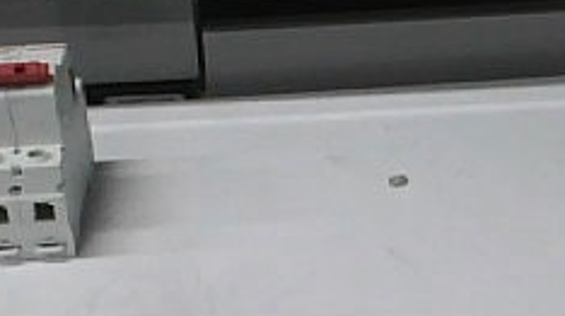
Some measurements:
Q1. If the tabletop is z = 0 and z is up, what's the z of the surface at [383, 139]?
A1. 0.0 cm.

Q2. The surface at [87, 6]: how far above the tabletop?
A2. 4.9 cm.

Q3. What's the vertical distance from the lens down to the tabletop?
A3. 24.6 cm.

